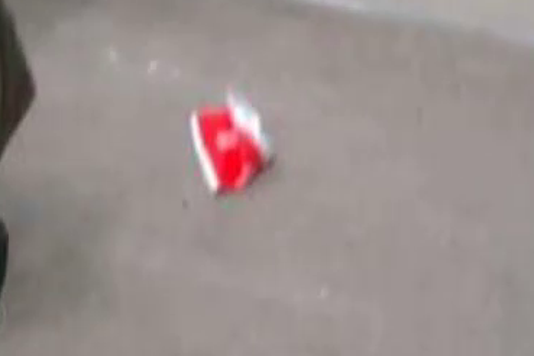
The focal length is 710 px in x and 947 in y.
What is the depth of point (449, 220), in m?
0.903
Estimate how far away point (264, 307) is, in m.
0.748
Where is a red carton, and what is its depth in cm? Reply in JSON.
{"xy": [229, 142], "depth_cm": 97.9}
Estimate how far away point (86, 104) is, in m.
1.092
